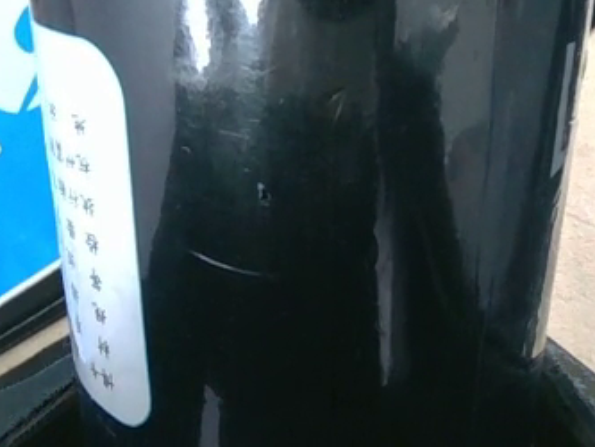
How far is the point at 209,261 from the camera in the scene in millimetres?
72

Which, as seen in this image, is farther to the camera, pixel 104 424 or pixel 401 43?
pixel 104 424

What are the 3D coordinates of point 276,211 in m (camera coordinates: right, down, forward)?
(-0.002, -0.001, 0.069)

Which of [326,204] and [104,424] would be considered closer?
[326,204]

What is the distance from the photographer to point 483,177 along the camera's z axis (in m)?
0.071

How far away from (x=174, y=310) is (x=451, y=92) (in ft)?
0.110

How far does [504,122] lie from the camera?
0.070 metres

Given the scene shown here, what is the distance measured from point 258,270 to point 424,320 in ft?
0.057

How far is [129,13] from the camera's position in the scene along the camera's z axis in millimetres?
66

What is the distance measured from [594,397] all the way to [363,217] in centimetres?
6.0

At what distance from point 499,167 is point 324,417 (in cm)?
3.1

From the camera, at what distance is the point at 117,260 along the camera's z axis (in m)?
0.077

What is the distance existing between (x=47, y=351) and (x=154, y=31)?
29.2 cm

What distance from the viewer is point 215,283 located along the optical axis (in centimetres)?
7.3

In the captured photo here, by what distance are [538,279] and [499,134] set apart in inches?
0.84

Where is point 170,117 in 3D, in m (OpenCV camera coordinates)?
(-0.011, -0.009, 0.068)

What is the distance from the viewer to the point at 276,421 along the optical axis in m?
0.078

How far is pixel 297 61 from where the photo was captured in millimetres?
64

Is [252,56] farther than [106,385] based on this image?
No

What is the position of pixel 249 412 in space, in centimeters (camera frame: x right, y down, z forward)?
(-0.5, 1.9, 7.8)

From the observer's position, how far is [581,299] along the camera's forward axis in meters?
0.247
